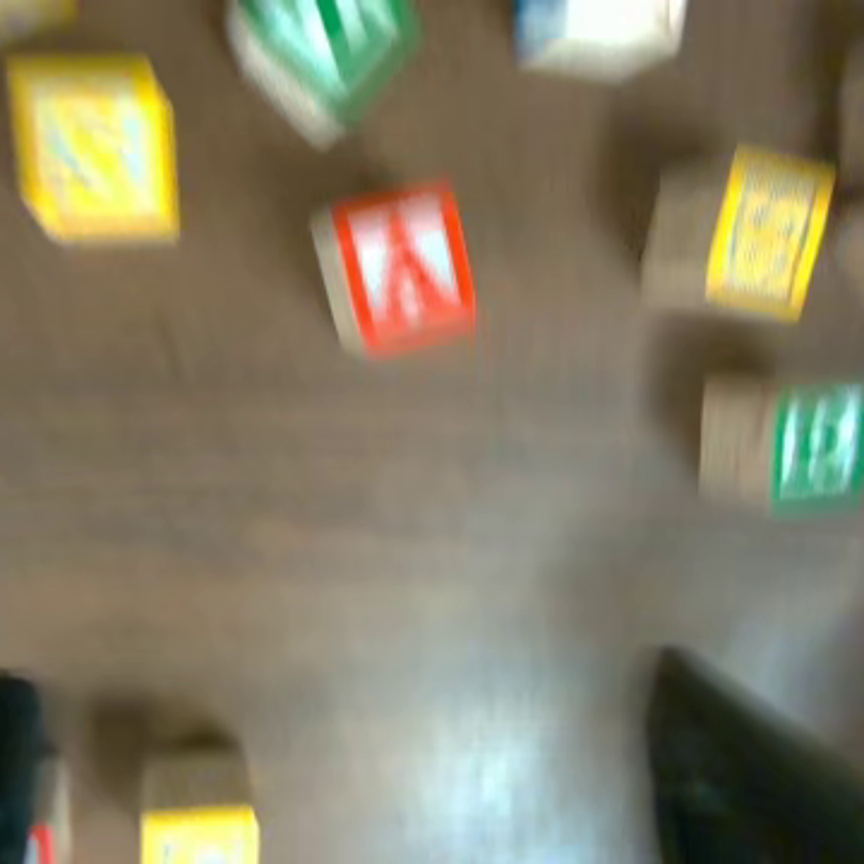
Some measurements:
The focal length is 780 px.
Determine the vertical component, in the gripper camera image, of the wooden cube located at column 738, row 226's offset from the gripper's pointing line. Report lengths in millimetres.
About 33mm up.
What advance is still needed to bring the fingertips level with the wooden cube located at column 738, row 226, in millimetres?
I'd say 128mm.
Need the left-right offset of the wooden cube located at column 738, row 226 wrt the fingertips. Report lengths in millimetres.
Just about 107mm right.
